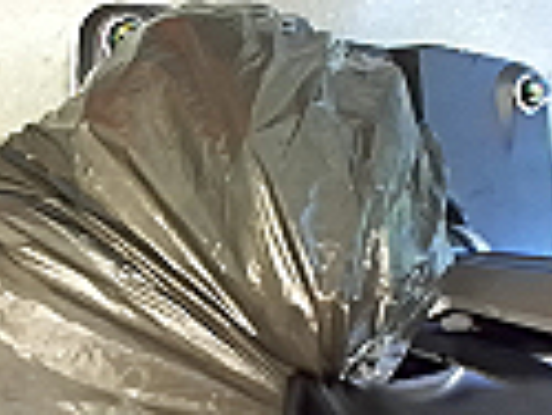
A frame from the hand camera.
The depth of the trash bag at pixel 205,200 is 0.136 m.
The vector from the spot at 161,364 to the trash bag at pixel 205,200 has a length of 0.055 m.
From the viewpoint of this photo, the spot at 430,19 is 0.920 m away.
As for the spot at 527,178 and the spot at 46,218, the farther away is the spot at 527,178.
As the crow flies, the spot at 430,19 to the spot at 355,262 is 0.949 m.
